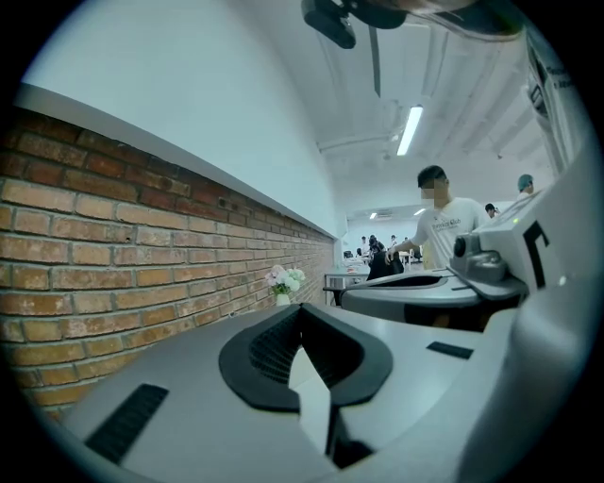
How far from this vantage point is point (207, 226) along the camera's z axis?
0.48 meters

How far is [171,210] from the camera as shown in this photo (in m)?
0.35

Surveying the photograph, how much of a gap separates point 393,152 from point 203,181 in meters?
3.21

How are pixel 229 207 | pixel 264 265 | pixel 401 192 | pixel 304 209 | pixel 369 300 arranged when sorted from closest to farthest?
1. pixel 369 300
2. pixel 229 207
3. pixel 264 265
4. pixel 304 209
5. pixel 401 192

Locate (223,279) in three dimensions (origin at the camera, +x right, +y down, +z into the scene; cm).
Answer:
(-31.9, 17.4, 53.4)

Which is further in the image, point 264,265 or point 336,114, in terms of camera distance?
point 336,114

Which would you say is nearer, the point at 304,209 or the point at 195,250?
the point at 195,250

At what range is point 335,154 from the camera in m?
2.63

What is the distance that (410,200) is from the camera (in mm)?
2880

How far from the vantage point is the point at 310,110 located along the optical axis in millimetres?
1671

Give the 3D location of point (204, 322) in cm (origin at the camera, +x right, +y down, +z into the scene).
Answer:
(-35.2, 31.1, 41.8)

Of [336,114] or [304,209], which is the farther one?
[336,114]

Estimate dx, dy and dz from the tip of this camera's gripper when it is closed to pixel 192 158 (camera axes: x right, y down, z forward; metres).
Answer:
(-0.320, -0.281, 0.209)

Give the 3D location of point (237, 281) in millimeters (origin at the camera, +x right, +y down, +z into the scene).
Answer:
(-288, 201, 604)

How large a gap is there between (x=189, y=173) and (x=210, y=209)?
0.16 m

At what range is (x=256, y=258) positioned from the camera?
0.75m

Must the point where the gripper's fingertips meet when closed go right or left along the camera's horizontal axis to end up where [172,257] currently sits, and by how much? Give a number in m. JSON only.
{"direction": "left", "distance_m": 0.407}

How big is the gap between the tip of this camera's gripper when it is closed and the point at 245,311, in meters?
0.66

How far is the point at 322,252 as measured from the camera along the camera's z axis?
7.239 ft

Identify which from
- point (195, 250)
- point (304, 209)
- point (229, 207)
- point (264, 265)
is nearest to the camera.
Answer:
point (195, 250)

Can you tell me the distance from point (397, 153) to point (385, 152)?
0.890 feet

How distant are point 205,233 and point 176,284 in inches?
8.20

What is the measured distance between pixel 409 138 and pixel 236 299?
9.869ft

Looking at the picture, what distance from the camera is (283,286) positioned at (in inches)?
23.89

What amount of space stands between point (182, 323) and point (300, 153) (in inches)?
54.08

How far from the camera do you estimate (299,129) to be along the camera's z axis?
119.1cm

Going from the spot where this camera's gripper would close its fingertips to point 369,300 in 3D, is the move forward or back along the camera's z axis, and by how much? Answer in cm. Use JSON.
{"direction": "back", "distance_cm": 2.5}
